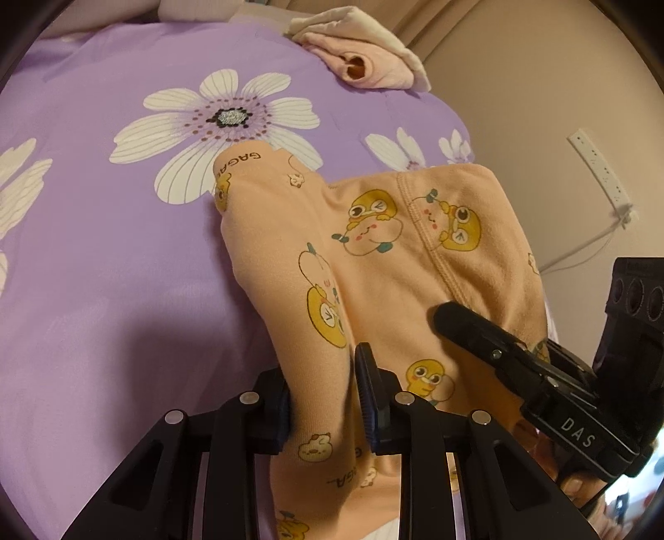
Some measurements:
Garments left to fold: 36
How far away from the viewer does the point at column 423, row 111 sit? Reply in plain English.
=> 467 millimeters, roughly.
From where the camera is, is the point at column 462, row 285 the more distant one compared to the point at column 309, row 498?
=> yes
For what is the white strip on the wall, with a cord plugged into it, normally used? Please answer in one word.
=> Power
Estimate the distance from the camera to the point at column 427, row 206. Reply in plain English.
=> It's about 157 millimeters away.
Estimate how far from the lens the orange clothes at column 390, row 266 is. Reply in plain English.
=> Maybe 152 millimeters.
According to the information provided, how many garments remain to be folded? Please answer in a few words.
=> 36 garments
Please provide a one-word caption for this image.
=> Clothing
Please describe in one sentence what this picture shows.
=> Black grippers are handling an orange garment with a cartoon print above a purple floral bedspread.
